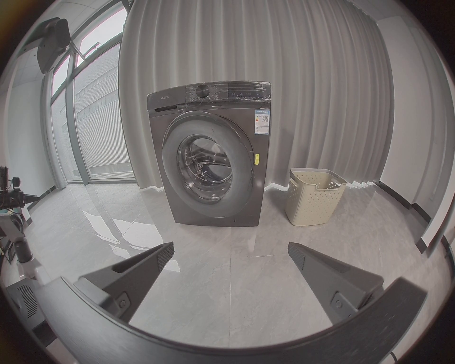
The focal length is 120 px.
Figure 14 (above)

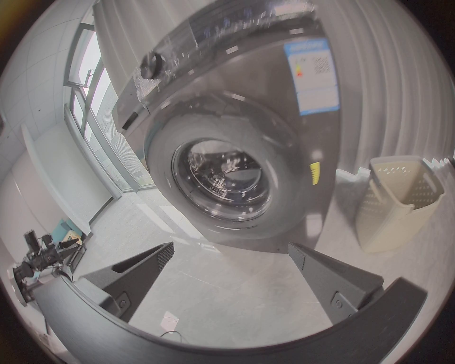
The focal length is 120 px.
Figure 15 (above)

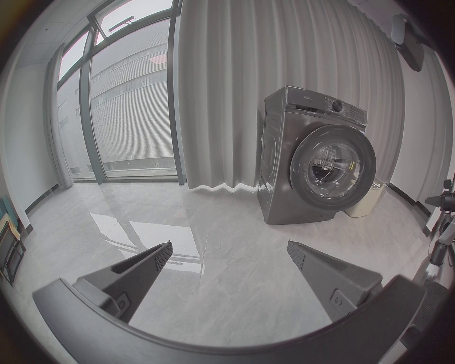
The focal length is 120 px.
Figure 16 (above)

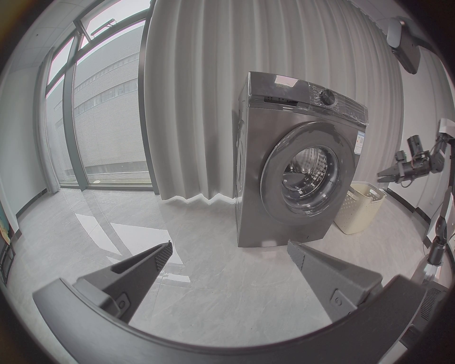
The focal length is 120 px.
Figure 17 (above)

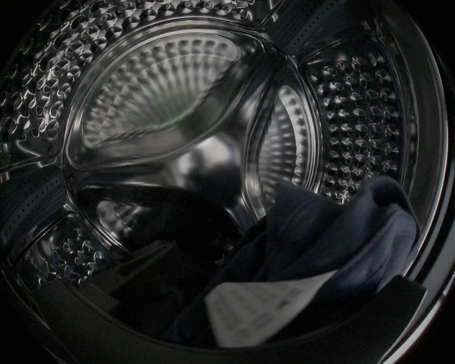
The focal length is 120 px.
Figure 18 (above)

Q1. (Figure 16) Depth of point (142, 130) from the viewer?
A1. Somewhere near 1193 mm.

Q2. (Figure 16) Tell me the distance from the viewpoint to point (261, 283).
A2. Close to 476 mm.

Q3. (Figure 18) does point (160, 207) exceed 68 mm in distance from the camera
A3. Yes.

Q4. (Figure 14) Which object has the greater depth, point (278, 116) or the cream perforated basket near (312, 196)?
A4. It's point (278, 116).

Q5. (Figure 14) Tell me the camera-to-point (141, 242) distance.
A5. The depth is 671 mm.

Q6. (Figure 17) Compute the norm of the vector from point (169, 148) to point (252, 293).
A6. 1099 mm

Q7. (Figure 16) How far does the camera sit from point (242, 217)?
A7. Approximately 902 mm.

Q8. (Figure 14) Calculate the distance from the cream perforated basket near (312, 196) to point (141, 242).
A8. The distance is about 1146 mm.

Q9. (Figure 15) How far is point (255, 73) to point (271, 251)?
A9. The distance is about 663 mm.

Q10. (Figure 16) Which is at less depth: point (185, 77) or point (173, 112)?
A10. The closer one is point (185, 77).

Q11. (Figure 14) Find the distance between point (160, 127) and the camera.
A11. It's 534 mm away.

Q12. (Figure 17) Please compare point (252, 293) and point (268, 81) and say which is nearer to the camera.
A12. I'd say point (268, 81).

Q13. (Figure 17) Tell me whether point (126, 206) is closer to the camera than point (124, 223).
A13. No.

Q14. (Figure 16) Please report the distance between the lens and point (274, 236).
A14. Looks like 733 mm.

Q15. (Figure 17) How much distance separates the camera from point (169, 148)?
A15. Depth: 932 mm.

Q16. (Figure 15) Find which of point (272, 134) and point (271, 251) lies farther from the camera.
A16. Point (271, 251) is farther.

